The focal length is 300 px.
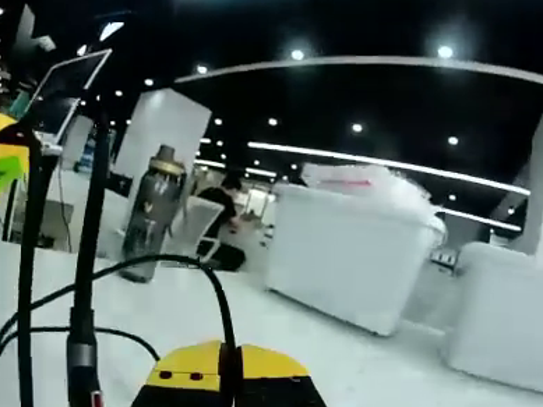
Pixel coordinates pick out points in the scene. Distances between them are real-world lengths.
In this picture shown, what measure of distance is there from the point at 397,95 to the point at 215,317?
3.783 meters

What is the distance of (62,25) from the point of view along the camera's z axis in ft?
1.898

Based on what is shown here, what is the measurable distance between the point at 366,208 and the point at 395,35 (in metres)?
2.673

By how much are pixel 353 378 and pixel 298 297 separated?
355 mm

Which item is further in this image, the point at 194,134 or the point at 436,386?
the point at 194,134

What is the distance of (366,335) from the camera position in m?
0.592

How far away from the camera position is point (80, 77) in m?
0.535

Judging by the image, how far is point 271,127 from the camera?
5.293 metres

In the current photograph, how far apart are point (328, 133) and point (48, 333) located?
5147 mm

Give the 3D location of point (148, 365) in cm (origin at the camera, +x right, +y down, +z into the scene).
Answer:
(-11.9, 16.6, 24.6)

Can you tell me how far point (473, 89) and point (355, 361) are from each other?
3.471 metres

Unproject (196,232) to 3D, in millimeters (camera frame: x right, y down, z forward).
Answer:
(-456, 176, 1751)

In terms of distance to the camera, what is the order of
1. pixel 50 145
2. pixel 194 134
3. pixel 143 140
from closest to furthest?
pixel 50 145, pixel 143 140, pixel 194 134

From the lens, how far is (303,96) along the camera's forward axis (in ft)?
14.152

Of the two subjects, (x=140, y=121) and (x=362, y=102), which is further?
(x=140, y=121)

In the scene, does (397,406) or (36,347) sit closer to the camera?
(36,347)

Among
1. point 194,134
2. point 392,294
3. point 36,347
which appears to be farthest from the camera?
point 194,134

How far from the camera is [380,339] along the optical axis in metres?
0.584

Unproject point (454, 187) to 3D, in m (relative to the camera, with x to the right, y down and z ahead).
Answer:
(3.497, -0.294, 4.839)

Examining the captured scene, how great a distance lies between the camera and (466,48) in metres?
2.081

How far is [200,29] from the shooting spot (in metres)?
3.282

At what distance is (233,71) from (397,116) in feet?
7.983

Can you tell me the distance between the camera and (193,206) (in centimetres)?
154.3
